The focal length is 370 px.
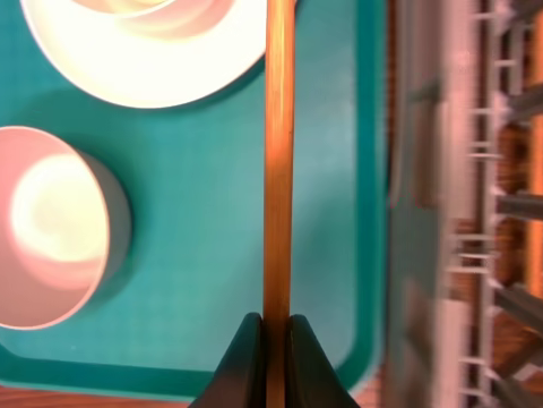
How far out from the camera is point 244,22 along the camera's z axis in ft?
0.721

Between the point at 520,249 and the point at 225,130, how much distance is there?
0.189 metres

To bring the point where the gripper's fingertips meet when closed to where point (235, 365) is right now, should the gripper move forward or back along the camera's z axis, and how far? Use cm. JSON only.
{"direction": "back", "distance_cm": 2.8}

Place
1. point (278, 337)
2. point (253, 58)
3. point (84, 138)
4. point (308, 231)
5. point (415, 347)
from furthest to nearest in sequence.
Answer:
point (84, 138) > point (308, 231) > point (253, 58) > point (415, 347) > point (278, 337)

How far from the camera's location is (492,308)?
0.209 m

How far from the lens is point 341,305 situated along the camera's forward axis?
232mm

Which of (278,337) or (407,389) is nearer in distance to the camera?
(278,337)

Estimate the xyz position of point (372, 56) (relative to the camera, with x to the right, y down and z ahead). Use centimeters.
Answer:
(6.1, -8.8, 21.8)

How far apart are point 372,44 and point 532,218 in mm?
129

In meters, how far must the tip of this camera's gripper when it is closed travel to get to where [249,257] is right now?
0.145

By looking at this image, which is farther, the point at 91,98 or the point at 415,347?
the point at 91,98

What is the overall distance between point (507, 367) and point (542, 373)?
0.79 inches

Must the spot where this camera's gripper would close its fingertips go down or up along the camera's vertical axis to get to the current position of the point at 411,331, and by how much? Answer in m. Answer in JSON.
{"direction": "down", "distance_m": 0.032}

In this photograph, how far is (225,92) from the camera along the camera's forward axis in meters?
0.237

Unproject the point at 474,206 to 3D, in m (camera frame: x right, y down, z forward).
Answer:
(0.117, 0.002, 0.210)

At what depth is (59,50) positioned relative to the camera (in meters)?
0.234

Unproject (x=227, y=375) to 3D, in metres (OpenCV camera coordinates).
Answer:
(-0.008, 0.030, 0.064)

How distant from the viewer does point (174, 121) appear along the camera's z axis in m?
0.243

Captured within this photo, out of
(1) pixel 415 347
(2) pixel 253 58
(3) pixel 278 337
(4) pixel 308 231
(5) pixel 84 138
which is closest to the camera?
(3) pixel 278 337

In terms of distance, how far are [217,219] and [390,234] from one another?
0.109 m

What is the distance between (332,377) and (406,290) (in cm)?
15.0

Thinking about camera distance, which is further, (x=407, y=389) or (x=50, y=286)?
(x=50, y=286)

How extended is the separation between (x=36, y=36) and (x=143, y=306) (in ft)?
0.616

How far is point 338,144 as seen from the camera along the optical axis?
0.227 metres

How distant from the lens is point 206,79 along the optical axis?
0.220 meters

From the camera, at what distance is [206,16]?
225 millimetres

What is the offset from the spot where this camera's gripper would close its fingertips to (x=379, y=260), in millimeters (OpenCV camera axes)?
(62, -2, 118)
